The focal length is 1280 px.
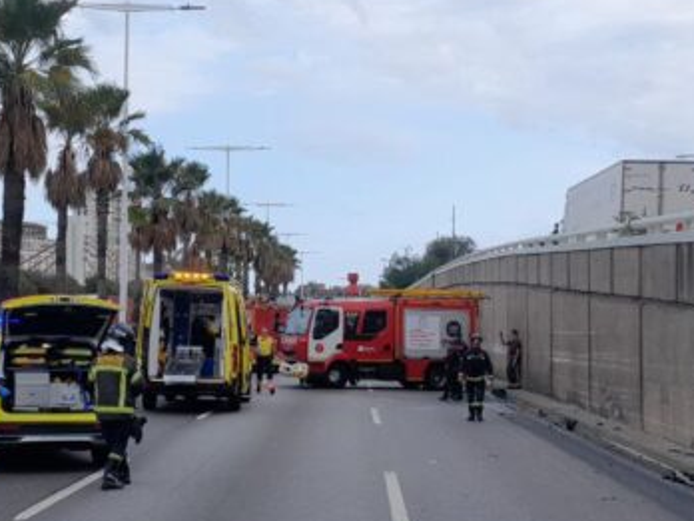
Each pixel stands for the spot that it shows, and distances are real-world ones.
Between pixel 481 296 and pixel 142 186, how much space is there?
79.9ft

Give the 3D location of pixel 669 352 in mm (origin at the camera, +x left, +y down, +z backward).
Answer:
(-4591, 1312, -18319)

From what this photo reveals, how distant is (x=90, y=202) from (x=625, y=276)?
92.5 feet

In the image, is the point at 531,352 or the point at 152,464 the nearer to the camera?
the point at 152,464

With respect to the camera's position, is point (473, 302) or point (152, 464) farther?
point (473, 302)

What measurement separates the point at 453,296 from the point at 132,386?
869 inches

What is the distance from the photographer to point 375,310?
35921 mm

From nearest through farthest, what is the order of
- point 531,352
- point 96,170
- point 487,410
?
point 487,410, point 531,352, point 96,170

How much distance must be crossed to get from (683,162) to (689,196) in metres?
0.83

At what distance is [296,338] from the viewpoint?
40.7m

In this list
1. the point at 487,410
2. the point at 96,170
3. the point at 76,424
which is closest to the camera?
the point at 76,424

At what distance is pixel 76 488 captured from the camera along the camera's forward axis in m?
13.6

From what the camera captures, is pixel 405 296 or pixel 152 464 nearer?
pixel 152 464

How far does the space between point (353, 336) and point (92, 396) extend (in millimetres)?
21878

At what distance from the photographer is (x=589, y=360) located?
80.8 ft

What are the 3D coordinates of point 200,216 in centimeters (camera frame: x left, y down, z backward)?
(714, -213, -6196)

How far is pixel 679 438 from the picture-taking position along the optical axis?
58.6ft

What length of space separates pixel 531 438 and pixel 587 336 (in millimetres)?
4617

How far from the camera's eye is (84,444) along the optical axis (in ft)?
48.6

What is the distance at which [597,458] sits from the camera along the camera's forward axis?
58.0 feet

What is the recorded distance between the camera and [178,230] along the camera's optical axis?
58.2 meters

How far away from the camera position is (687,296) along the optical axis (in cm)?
1736

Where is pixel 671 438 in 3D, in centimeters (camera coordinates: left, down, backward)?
(-462, 254, -1830)
